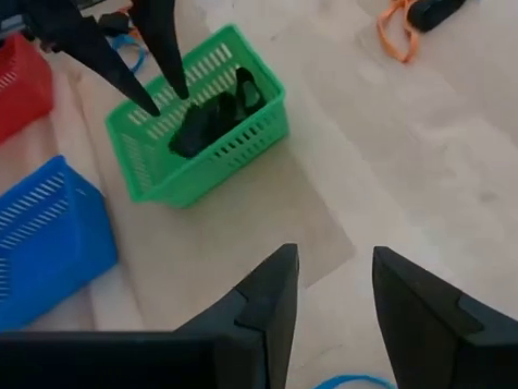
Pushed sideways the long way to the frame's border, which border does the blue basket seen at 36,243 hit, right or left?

right

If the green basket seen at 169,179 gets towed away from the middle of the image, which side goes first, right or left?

left

